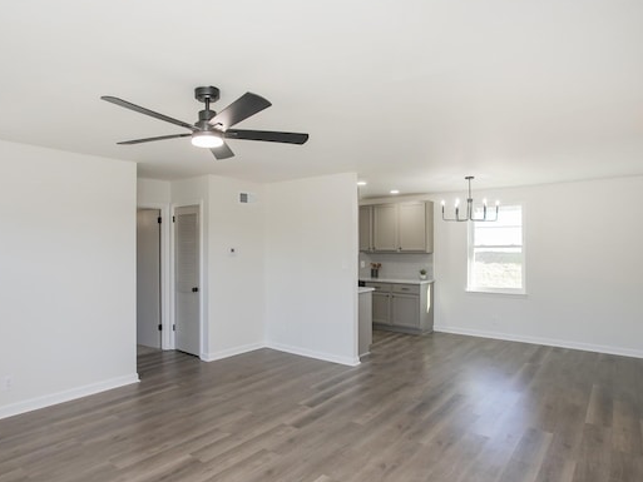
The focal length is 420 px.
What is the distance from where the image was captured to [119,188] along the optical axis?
4511mm

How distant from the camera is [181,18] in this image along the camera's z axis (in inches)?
71.6

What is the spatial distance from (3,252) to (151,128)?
1.82 metres

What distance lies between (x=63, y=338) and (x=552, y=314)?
6491mm

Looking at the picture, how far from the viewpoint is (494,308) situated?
22.9 ft

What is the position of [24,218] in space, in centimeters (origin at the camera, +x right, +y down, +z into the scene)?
(-276, -21, 378)

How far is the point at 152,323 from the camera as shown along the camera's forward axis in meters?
6.20

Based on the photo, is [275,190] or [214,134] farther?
[275,190]

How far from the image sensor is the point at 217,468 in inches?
111

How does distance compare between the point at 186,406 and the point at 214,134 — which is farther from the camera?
the point at 186,406

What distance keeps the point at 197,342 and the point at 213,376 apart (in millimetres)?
975

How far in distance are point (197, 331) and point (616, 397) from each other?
4.85 metres

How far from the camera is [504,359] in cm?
566

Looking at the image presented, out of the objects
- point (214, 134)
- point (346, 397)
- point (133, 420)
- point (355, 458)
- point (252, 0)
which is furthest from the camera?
point (346, 397)

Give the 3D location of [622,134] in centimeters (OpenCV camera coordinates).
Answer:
(257, -91, 375)

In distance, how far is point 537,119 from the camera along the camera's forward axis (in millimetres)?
3301

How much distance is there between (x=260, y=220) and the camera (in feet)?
20.5

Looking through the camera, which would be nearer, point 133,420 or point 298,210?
point 133,420

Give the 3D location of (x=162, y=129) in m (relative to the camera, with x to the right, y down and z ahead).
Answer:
(-1.31, -0.91, 3.41)

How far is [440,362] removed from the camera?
551cm

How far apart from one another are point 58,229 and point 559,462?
4677 mm

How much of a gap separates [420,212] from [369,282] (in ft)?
5.07

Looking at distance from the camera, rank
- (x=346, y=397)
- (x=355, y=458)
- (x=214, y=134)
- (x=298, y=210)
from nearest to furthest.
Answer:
1. (x=214, y=134)
2. (x=355, y=458)
3. (x=346, y=397)
4. (x=298, y=210)
